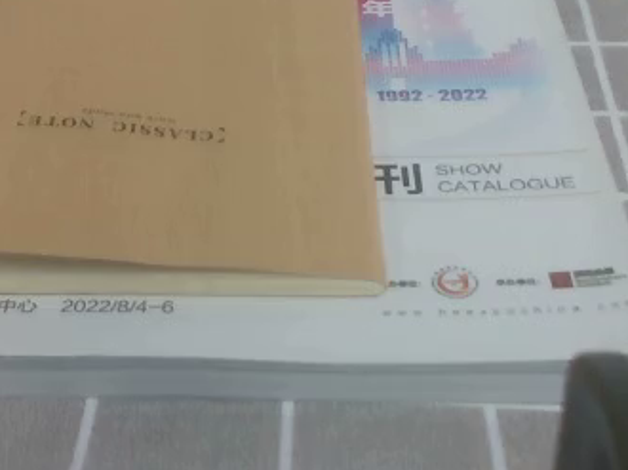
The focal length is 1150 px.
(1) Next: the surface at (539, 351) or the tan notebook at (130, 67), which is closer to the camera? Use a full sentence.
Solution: The nearer to the camera, of the surface at (539, 351) and the tan notebook at (130, 67), is the surface at (539, 351).
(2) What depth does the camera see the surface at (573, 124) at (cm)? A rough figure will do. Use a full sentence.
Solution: The surface at (573, 124) appears at a camera distance of 34 cm.
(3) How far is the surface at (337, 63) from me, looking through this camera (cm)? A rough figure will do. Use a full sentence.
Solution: The camera is separated from the surface at (337, 63) by 35 cm.
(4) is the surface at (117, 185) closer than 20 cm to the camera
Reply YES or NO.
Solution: NO
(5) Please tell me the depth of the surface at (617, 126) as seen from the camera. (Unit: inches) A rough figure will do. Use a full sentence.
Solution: The camera is separated from the surface at (617, 126) by 14 in.
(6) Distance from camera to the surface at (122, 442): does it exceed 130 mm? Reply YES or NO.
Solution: YES
